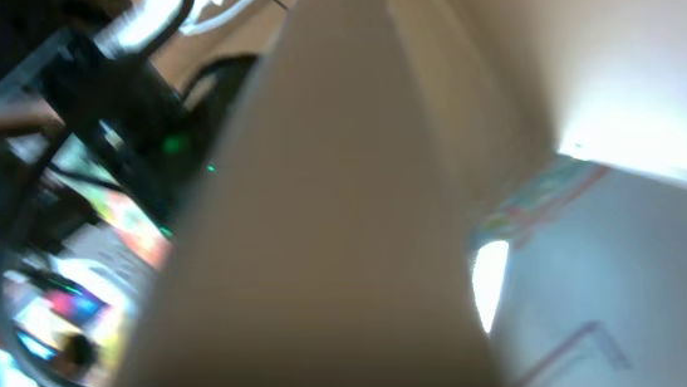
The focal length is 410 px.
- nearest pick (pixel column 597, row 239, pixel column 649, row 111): Pixel column 649, row 111.
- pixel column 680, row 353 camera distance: 155.9 centimetres.
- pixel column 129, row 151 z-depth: 20.6 centimetres.
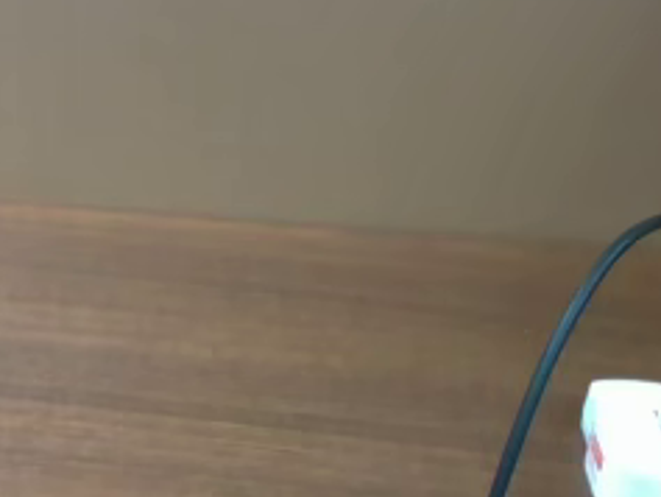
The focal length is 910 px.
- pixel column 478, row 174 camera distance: 61.3 centimetres.
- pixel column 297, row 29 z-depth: 57.2 centimetres.
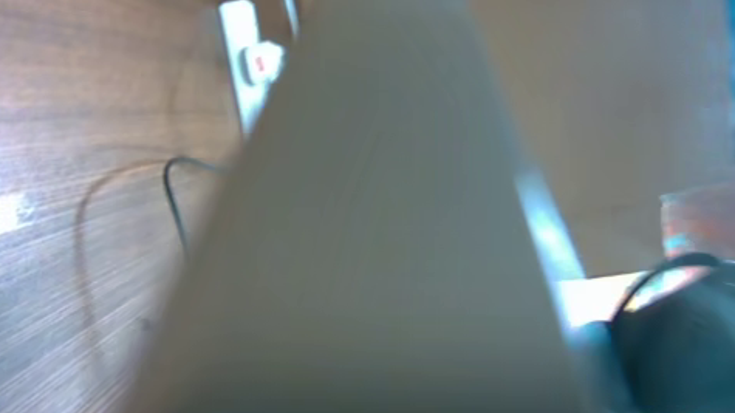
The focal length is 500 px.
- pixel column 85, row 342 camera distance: 32.2 centimetres.
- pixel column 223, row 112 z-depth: 56.3 centimetres.
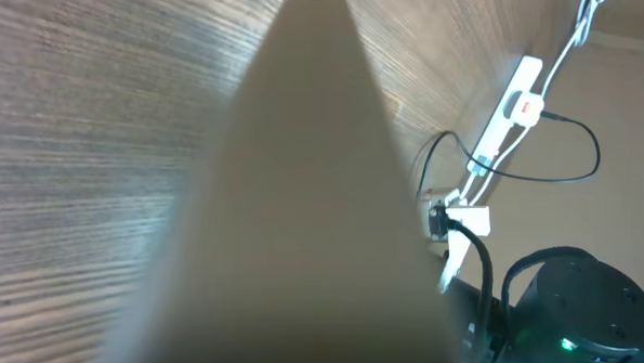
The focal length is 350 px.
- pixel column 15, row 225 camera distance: 12.9 centimetres.
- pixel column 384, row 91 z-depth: 28.8 centimetres.
